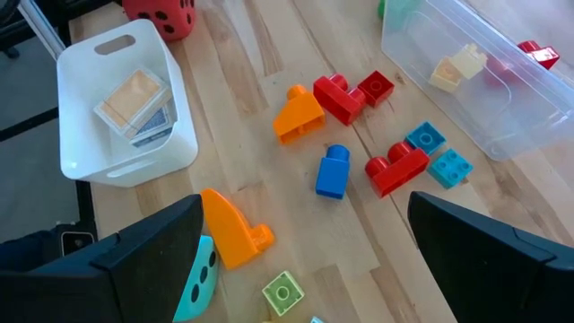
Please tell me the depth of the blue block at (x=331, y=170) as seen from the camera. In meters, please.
0.327
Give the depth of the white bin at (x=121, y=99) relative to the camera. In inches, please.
15.4
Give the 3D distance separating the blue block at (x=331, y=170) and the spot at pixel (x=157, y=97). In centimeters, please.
24.6
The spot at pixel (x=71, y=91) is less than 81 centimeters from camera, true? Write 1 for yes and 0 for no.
1
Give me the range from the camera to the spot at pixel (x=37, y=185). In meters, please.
1.443
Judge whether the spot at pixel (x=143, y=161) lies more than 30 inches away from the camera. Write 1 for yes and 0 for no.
0
